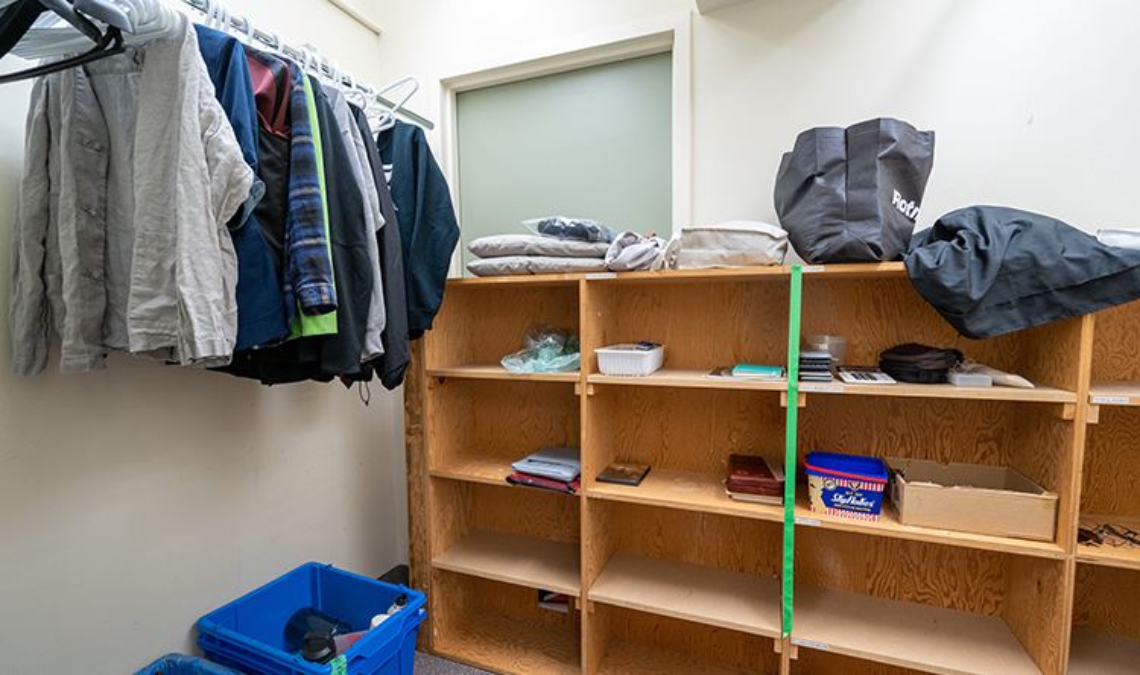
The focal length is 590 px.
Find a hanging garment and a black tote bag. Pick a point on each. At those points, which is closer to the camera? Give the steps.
Hanging garment: pixel (126, 212), depth ≈ 114.6 cm
Black tote bag: pixel (853, 190), depth ≈ 137.8 cm
Comparison: 114.6 < 137.8
Closer: hanging garment
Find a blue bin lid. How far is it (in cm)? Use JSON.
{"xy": [847, 467], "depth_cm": 146.2}
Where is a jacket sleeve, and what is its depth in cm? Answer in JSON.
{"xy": [31, 245], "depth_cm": 116.2}
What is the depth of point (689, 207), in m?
1.796
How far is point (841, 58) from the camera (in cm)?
163.6
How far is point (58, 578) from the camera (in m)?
1.326
